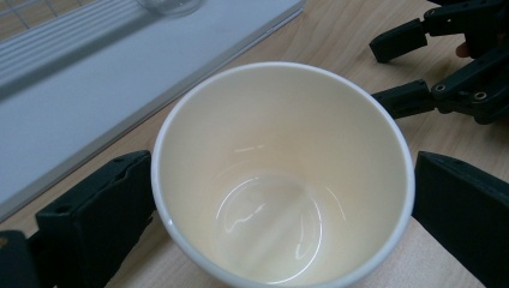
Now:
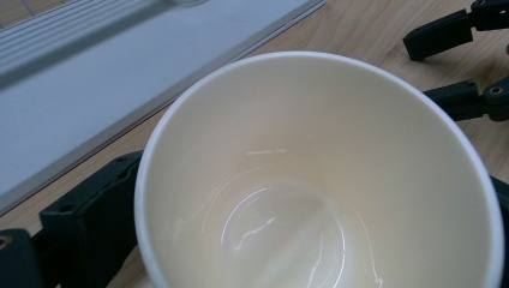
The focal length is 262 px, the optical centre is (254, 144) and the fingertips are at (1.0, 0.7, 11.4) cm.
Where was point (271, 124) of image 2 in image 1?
[255, 121]
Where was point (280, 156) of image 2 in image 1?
[263, 150]
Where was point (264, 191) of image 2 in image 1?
[251, 181]
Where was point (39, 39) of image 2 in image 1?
[35, 51]
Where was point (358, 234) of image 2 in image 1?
[332, 212]
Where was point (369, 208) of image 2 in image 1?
[339, 189]
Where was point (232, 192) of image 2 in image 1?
[223, 182]
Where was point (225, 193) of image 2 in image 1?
[217, 183]
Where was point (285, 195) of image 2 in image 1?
[269, 182]
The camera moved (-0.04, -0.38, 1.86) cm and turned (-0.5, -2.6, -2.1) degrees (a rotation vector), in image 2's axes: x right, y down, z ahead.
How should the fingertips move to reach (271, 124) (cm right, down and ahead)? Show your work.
Match in image 1: (255, 121)
Lens distortion: small
Corrected for the turn = (255, 121) rotated by (0.5, 2.6, 2.1) degrees = (268, 119)
Disparity in y = 119 − 124 = -5 px, too small to triangulate
Depth by eye ≈ 10.3 cm
Right of the camera = (x − centre x) × depth ÷ focal length = (271 − 254) × 10.3 ÷ 262 = 0.7 cm
Down from the camera = (y − centre y) × depth ÷ focal length = (124 − 144) × 10.3 ÷ 262 = -0.8 cm
From the fingertips = (right, down, depth) − fingertips = (0.7, -0.8, 10.3) − (1.0, 0.7, 11.4) = (-0.3, -1.5, -1.1) cm
Is that point where the fingertips would close? maybe
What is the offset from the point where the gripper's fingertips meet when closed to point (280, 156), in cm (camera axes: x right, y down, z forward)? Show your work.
Match in image 1: (263, 150)
Lens distortion: small
Corrected for the turn = (263, 150) rotated by (0.5, 2.6, 2.1) degrees = (275, 148)
Disparity in y = 148 − 156 = -8 px, too small to triangulate
Depth by eye ≈ 11.8 cm
Right of the camera = (x − centre x) × depth ÷ focal length = (280 − 254) × 11.8 ÷ 262 = 1.2 cm
Down from the camera = (y − centre y) × depth ÷ focal length = (156 − 144) × 11.8 ÷ 262 = 0.5 cm
From the fingertips = (right, down, depth) − fingertips = (1.2, 0.5, 11.8) − (1.0, 0.7, 11.4) = (0.2, -0.2, 0.4) cm
Is that point where the fingertips would close? yes
